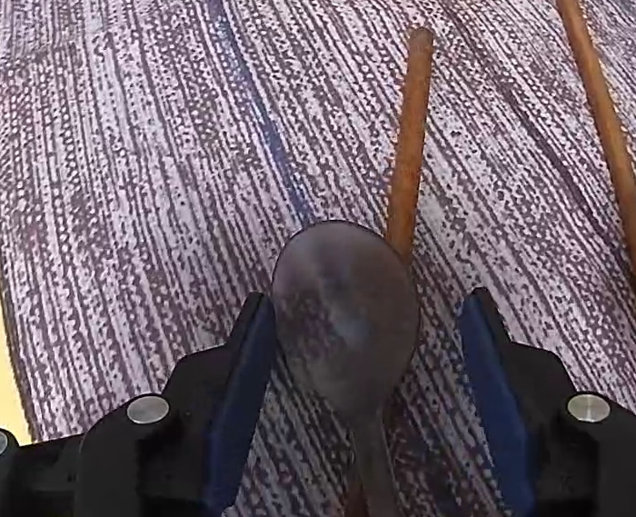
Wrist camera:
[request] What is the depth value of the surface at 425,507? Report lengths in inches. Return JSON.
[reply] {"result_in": 4.6}
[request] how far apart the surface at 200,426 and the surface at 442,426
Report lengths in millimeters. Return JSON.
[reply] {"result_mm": 64}
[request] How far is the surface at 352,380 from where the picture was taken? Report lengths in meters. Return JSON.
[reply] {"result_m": 0.123}
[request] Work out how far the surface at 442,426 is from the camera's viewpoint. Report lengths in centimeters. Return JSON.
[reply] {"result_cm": 12.5}
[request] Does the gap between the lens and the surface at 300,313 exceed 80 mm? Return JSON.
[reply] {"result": true}
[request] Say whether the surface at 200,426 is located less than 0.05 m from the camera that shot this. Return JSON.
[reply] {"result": false}
